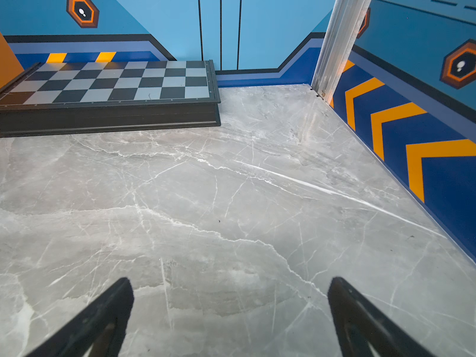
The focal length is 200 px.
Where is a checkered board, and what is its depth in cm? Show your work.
Location: (92, 82)
Opposite edges: (10, 86), (211, 78)
Apparent span = sqrt((211 - 10)^2 + (86 - 78)^2) = 201 px
Physical span: about 30.1 cm
Distance from the camera = focal length * physical span / apparent span = 200 * 30.1 / 201 = 30.0 cm
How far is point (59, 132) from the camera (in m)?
0.285
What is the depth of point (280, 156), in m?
0.272
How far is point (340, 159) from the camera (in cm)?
27.2
